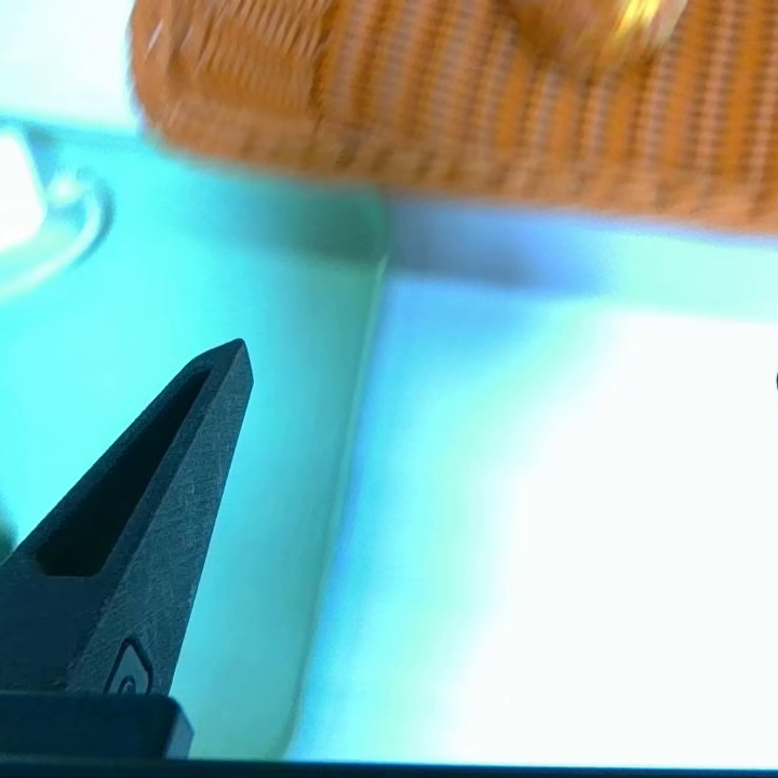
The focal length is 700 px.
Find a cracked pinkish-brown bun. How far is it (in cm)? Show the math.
Location: (598, 34)
Endpoints: (524, 36), (670, 36)
Size in the image = 670 - 524 = 146 px
Real size ≈ 6.0 cm
Depth = focal length * real size / size in the image = 700 * 6.0 / 146 = 28.8 cm
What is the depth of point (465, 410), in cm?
29.7
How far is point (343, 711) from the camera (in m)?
0.289
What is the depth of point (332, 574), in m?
0.294
